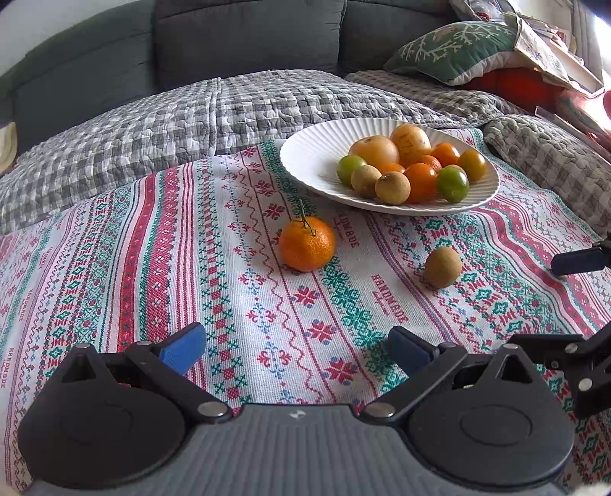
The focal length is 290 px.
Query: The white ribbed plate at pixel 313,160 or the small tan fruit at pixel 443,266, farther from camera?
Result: white ribbed plate
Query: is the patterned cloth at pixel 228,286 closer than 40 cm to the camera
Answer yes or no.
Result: yes
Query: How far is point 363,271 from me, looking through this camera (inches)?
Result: 8
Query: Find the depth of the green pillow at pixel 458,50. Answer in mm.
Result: 386
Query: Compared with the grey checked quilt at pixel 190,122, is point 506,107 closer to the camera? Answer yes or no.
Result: no
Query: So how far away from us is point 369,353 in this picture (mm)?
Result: 148
